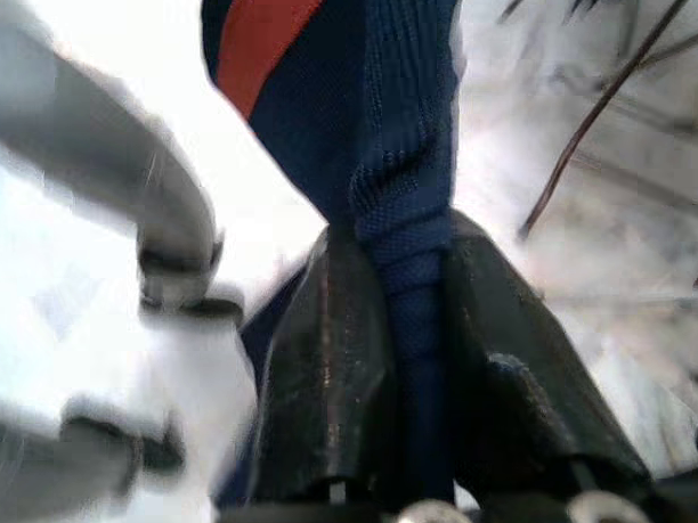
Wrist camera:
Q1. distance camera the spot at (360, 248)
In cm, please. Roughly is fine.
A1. 8 centimeters.

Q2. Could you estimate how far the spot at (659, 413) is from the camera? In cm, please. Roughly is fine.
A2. 94 centimeters.

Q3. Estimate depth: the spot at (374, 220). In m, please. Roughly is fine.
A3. 0.08 meters.

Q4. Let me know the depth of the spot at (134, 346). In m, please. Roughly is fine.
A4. 0.78 meters.

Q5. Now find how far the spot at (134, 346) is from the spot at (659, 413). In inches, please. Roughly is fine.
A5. 40 inches.

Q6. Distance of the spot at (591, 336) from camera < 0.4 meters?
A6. No.

